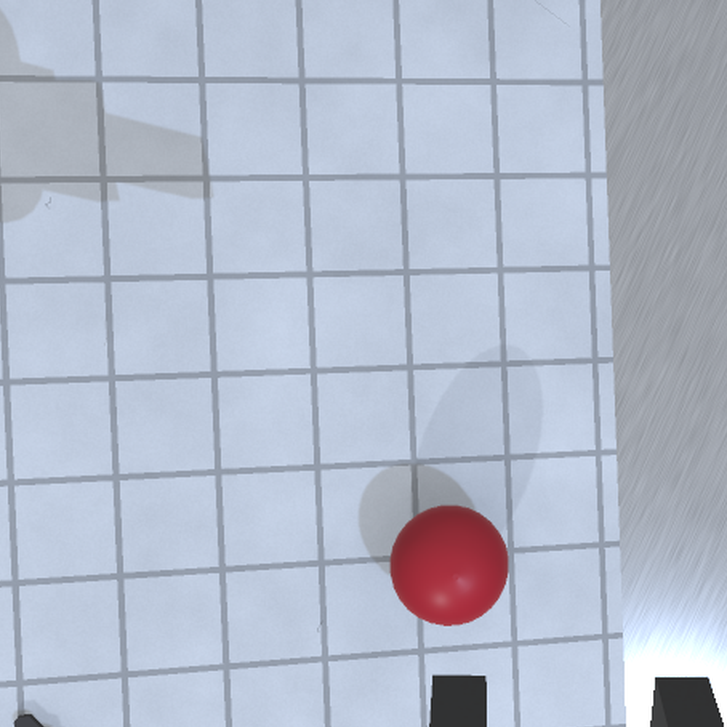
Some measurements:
What's the forward offset of the ball from the fingertips along the tool axis? -> about 15.2 centimeters
Checking alignment with point [706, 500]: does the arm go left or right? -> right
Exercise: find the lateral displacement from the fingertips to the ball. -> 2.2 centimeters left
